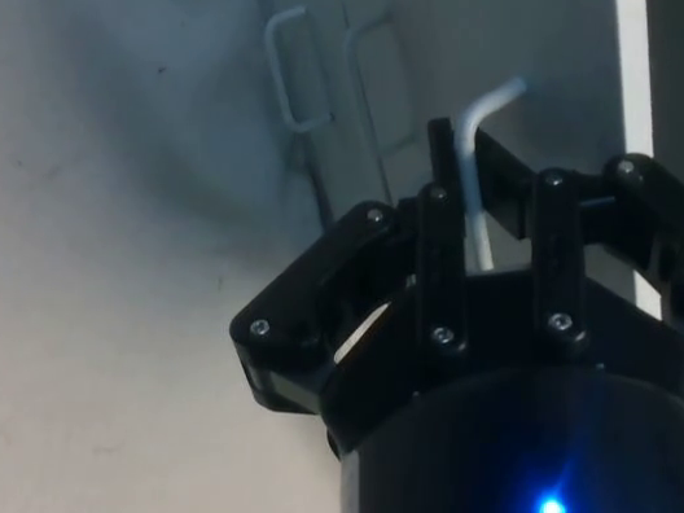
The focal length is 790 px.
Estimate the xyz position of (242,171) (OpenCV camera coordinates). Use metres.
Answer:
(-0.064, -0.055, 0.513)

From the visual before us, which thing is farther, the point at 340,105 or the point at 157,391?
the point at 157,391

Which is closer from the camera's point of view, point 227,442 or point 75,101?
point 75,101

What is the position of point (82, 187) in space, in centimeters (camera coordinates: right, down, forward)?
(-15.1, -4.0, 46.4)

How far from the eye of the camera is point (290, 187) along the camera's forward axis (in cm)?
53.3

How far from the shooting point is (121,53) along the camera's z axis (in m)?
0.454

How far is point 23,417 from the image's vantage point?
19.15 inches

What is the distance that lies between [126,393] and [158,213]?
0.400ft

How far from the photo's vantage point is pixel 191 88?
48.0cm

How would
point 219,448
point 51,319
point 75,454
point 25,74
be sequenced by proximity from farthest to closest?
point 219,448 → point 75,454 → point 51,319 → point 25,74

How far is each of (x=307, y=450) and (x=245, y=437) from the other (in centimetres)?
5.9

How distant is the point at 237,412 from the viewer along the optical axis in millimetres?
568

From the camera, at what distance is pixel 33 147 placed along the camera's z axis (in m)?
0.444

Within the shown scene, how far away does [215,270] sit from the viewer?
52.5 centimetres

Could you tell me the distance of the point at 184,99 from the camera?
0.480 meters

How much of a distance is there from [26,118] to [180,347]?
6.93 inches

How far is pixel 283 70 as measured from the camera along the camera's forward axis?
1.599 feet

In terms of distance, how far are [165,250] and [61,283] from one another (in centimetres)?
6.4

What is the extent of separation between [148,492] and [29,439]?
0.316 ft

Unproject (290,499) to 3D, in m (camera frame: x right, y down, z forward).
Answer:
(-0.040, 0.192, 0.621)

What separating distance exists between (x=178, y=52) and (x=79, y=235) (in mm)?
122

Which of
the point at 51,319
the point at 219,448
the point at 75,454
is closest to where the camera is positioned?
the point at 51,319

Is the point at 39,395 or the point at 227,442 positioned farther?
the point at 227,442
